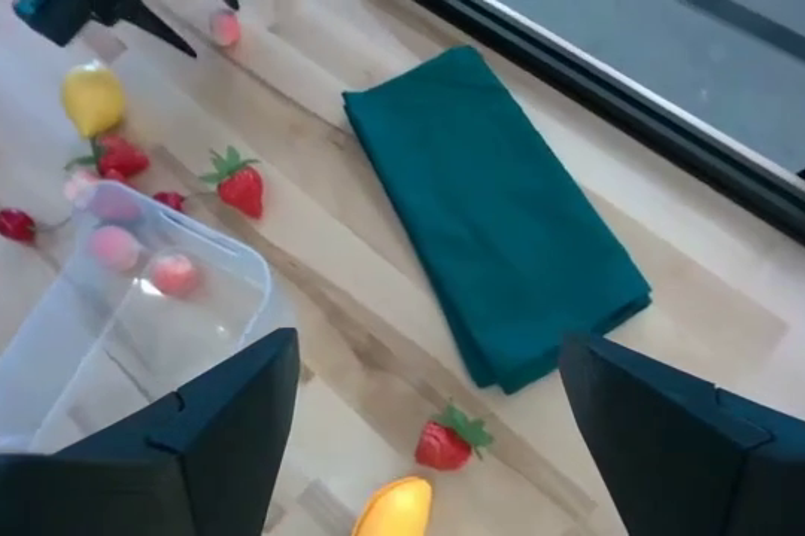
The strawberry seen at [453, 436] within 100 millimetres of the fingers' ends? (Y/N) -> N
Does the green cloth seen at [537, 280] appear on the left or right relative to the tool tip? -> right
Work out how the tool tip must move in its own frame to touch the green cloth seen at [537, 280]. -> It's 7.9 centimetres right, 6.3 centimetres down and 19.6 centimetres forward.
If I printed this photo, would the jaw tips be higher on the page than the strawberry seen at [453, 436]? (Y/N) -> Y.
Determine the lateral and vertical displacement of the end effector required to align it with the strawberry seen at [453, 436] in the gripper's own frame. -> To center the strawberry seen at [453, 436] on the tool axis, the gripper moves 2.1 centimetres right and 13.3 centimetres down.
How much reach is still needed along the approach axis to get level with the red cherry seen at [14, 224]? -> Estimated 24.4 centimetres.
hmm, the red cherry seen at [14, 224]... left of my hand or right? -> Confirmed: left.
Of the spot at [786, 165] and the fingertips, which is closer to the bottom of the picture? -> The fingertips are closer to the bottom edge than the spot at [786, 165].
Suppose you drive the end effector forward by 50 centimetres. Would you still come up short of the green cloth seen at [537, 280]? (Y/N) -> N
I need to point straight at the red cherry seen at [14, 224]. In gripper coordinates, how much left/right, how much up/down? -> To line the gripper up with the red cherry seen at [14, 224] in its own frame, it should move 29.2 centimetres left and 3.8 centimetres down.
